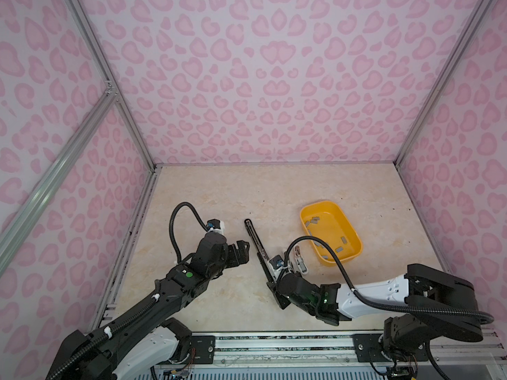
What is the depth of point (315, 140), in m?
1.171
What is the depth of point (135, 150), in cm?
114.4
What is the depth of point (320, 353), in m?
0.748
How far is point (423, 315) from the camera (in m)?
0.434
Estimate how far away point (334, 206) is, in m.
1.003
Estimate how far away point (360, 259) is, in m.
0.923
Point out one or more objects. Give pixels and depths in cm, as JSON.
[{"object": "aluminium mounting rail", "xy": [331, 355], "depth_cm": 73.7}]
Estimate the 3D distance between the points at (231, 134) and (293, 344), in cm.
82.6
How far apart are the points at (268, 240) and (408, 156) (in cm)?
77.8
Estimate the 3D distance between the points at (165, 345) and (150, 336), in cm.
4.1
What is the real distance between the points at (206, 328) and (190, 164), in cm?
74.5
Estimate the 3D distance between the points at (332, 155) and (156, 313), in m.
1.005
